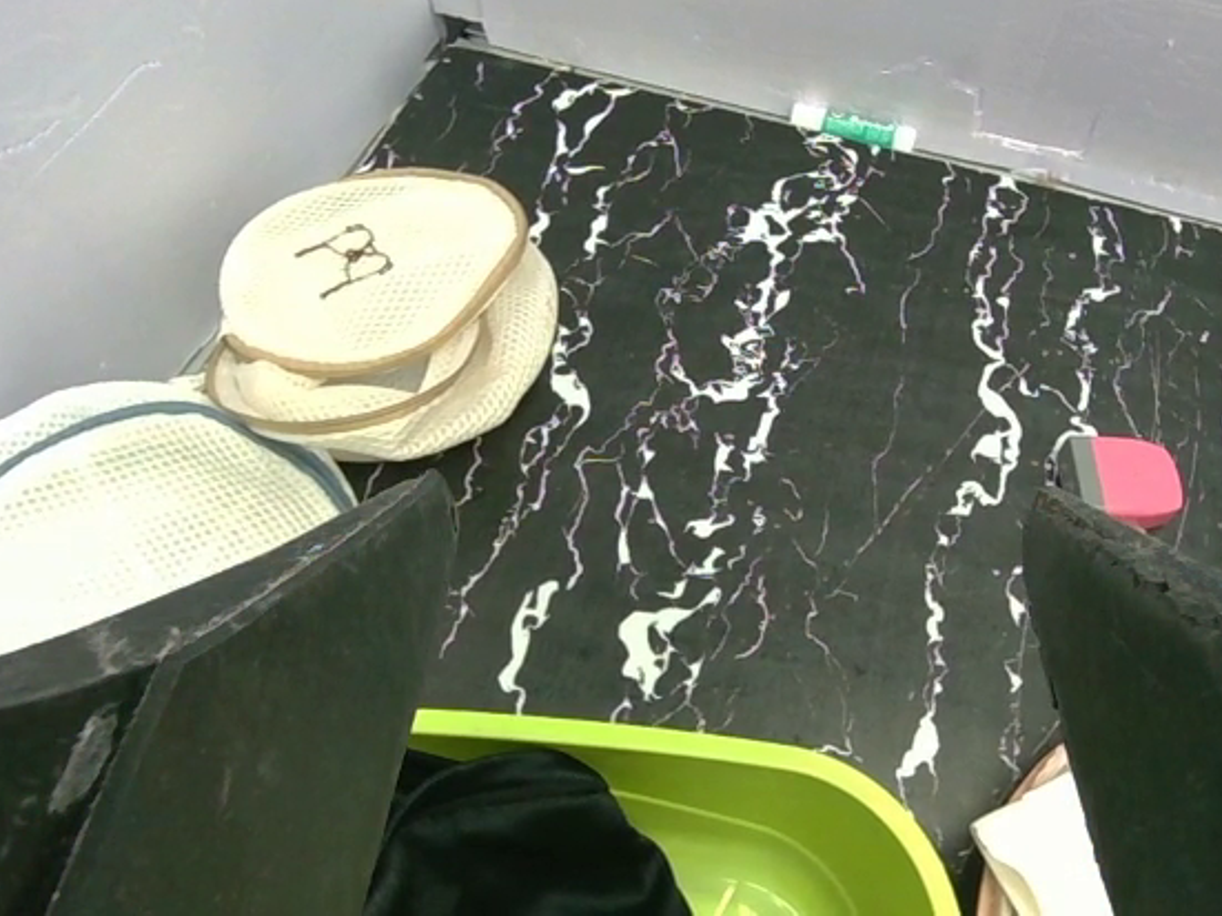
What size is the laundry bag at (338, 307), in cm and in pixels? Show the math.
Real size ~ 16.5 cm
Opposite edges: (220, 289), (551, 340)
Size in the image = sqrt((551 - 220)**2 + (340 - 289)**2) = 335 px
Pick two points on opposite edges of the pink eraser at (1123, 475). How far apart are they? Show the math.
Real size ~ 6.0 cm
Opposite edges: (1066, 446), (1183, 505)
Size in the image = sqrt((1183 - 1066)**2 + (505 - 446)**2) = 131 px
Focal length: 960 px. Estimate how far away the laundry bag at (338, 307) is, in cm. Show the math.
Depth = focal length * real size / size in the image = 960 * 16.5 / 335 = 47.3 cm
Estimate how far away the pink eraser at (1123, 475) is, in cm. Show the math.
Depth = focal length * real size / size in the image = 960 * 6.0 / 131 = 44.0 cm
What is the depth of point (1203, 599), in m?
0.10
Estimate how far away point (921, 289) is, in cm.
54.0
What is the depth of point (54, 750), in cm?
6.6
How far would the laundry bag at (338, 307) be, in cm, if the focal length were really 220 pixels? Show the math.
Depth = focal length * real size / size in the image = 220 * 16.5 / 335 = 10.8 cm
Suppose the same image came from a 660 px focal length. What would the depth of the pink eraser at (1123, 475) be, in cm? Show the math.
Depth = focal length * real size / size in the image = 660 * 6.0 / 131 = 30.2 cm
